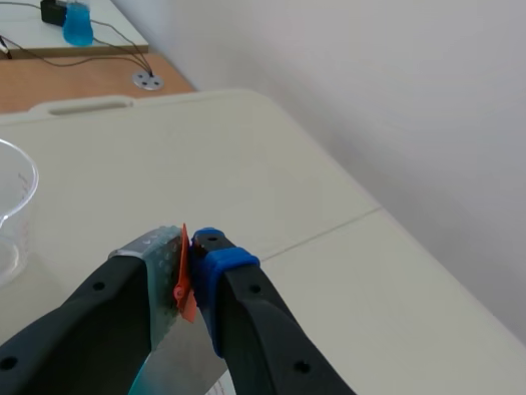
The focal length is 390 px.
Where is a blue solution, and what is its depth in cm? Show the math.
Location: (76, 29)
Edge pixels: (64, 24), (90, 24)
Apparent size = 90 - 64 = 26 px
True size: about 5.8 cm
Distance = focal length * true size / apparent size = 390 * 5.8 / 26 = 87.0 cm
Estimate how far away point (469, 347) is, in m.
0.39
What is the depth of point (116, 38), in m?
0.98
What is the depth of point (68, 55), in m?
0.90
